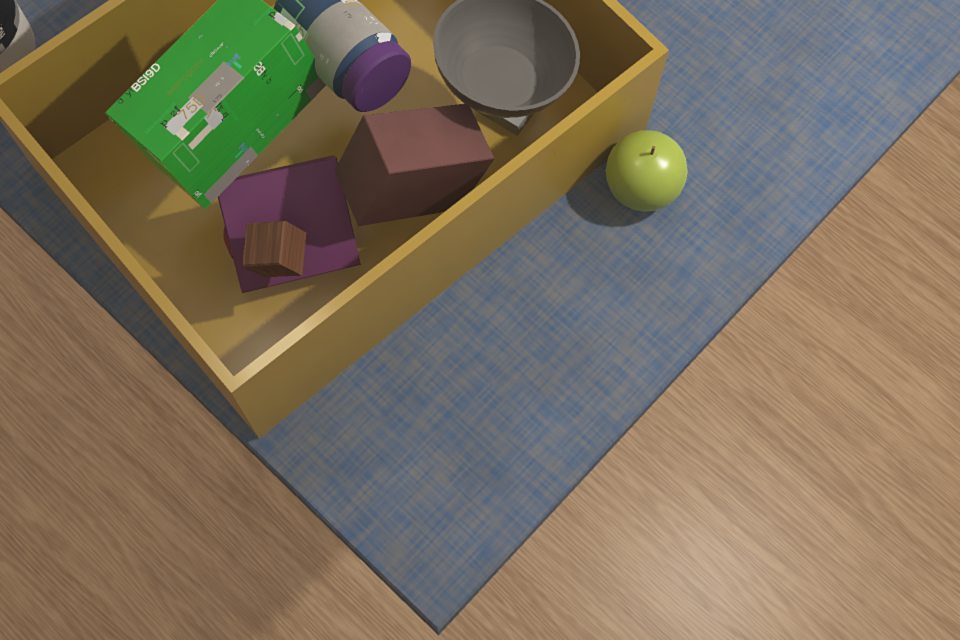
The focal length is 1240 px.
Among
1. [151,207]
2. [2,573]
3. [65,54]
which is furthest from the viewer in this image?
[2,573]

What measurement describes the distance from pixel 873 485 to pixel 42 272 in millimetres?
1331

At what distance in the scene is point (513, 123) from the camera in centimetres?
99.9

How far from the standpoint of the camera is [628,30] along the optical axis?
3.016 ft

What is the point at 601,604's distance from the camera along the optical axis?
5.912 ft

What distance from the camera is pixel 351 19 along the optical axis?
88.4 centimetres

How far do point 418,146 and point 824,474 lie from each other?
3.925ft

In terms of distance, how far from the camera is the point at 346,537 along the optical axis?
2.961 ft

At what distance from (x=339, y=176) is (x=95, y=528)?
1098 mm

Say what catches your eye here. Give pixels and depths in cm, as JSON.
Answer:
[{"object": "cube", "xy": [274, 249], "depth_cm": 88.5}, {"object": "box", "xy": [219, 96], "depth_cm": 84.4}]

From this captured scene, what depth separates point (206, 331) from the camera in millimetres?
952

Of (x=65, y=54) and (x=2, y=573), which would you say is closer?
(x=65, y=54)

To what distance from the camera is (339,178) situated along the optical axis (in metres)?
0.925

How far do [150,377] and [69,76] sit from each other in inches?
40.54

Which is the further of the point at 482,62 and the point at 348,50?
the point at 482,62

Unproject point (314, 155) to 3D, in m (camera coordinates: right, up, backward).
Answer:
(-0.134, 0.133, -1.004)

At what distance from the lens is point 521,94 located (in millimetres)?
936

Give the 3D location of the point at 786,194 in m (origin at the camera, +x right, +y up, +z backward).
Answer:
(0.248, 0.101, -1.002)
